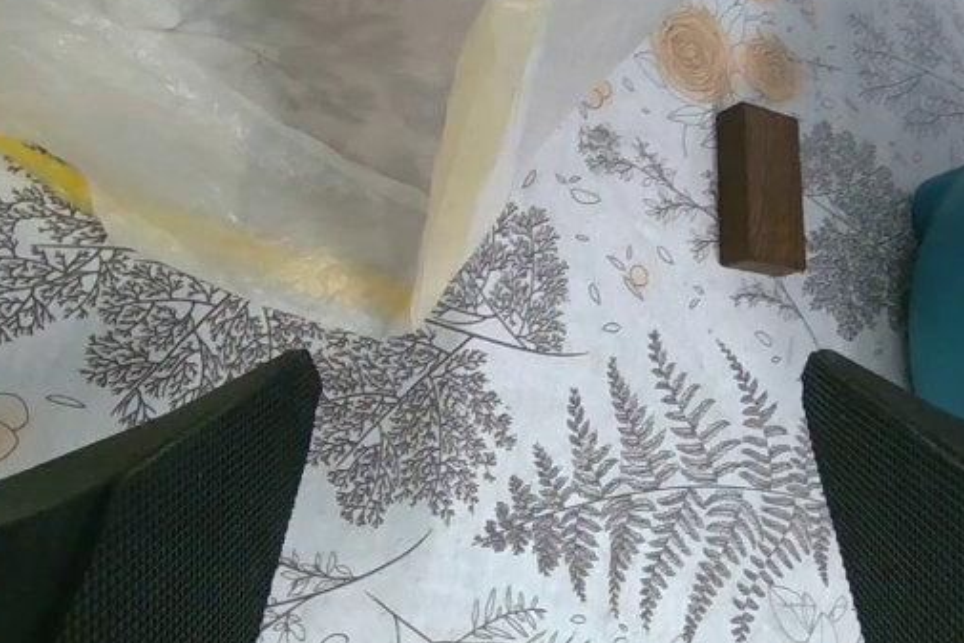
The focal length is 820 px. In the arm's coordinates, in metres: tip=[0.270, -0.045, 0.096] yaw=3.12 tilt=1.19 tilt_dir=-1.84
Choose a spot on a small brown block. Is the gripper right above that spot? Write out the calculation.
Small brown block: at (760, 187)
Where the gripper would land: (392, 391)
Error right in the picture ≈ 0.127 m
Error up in the picture ≈ 0.078 m
Picture right, in the arm's axes = (cos(yaw), sin(yaw)) = (cos(3.12), sin(3.12)) = (-1.000, 0.022)
Picture up, in the arm's axes = (-sin(yaw), cos(yaw)) = (-0.022, -1.000)
Move = error right × picture right + error up × picture up = 0.127 × (-1.000, 0.022) + 0.078 × (-0.022, -1.000) = (-0.129, -0.075) m
Goal = tip + move = (0.270, -0.045) + (-0.129, -0.075) = (0.141, -0.120) m
Length of the move = √((-0.129)² + (-0.075)²) = 0.149 m
Lined up (within 0.02 m)? 0.149 ≥ 0.02, so no
